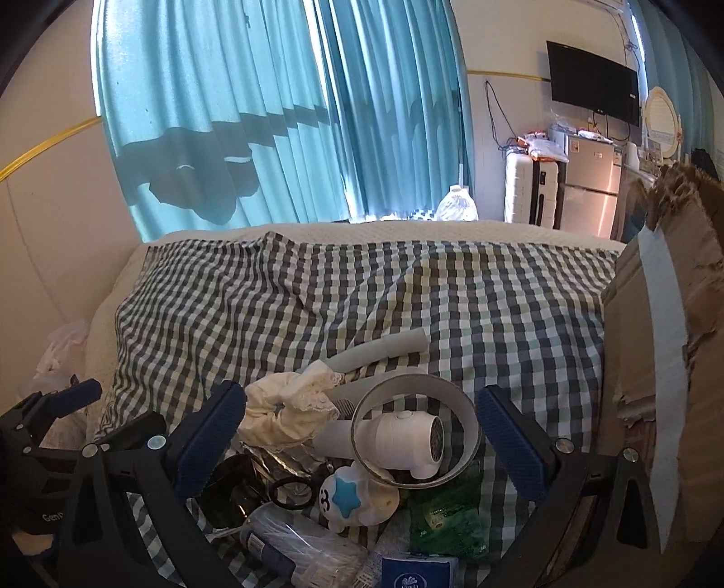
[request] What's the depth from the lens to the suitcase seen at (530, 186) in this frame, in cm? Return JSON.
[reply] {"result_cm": 122.1}
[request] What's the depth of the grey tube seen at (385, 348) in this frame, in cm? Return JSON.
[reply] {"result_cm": 23.6}
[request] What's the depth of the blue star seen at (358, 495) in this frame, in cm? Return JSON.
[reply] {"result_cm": 15.3}
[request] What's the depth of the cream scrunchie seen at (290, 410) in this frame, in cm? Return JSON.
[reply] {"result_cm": 20.4}
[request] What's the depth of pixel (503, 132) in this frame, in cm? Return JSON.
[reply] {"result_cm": 139.7}
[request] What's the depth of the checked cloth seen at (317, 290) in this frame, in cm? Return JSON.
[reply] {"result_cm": 32.6}
